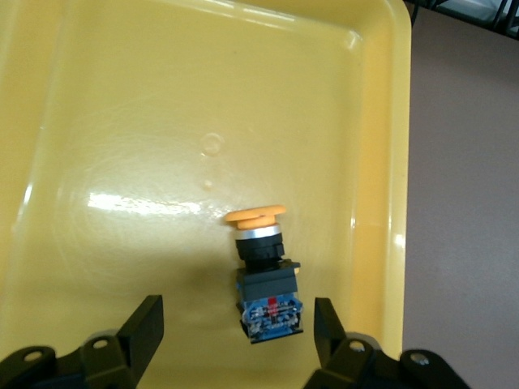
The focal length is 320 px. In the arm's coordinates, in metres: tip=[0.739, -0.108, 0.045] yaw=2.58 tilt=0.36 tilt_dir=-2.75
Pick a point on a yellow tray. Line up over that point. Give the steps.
Yellow tray: at (146, 122)
Where the gripper would land: (230, 297)
Error right in the picture ≈ -0.057 m
Error up in the picture ≈ 0.117 m
Picture right, in the arm's axes = (cos(yaw), sin(yaw)) = (cos(2.58), sin(2.58)) = (-0.846, 0.533)
Picture up, in the arm's axes = (-sin(yaw), cos(yaw)) = (-0.533, -0.846)
Move = error right * picture right + error up * picture up = -0.057 * (-0.846, 0.533) + 0.117 * (-0.533, -0.846) = (-0.014, -0.129) m
New position = tip + move = (0.739, -0.108) + (-0.014, -0.129) = (0.725, -0.237) m
Distance to move = sqrt((-0.014)^2 + (-0.129)^2) = 0.130 m
Already lined up (within 0.02 m)? 0.130 >= 0.02, so no
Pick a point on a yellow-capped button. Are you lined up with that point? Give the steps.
Yellow-capped button: at (264, 279)
Where the gripper would land: (230, 297)
Error right in the picture ≈ 0.018 m
Error up in the picture ≈ 0.013 m
Picture right, in the arm's axes = (cos(yaw), sin(yaw)) = (cos(2.58), sin(2.58)) = (-0.846, 0.533)
Picture up, in the arm's axes = (-sin(yaw), cos(yaw)) = (-0.533, -0.846)
Move = error right * picture right + error up * picture up = 0.018 * (-0.846, 0.533) + 0.013 * (-0.533, -0.846) = (-0.022, -0.001) m
New position = tip + move = (0.739, -0.108) + (-0.022, -0.001) = (0.717, -0.109) m
Distance to move = sqrt((-0.022)^2 + (-0.001)^2) = 0.022 m
Lined up (within 0.02 m)? 0.022 >= 0.02, so no
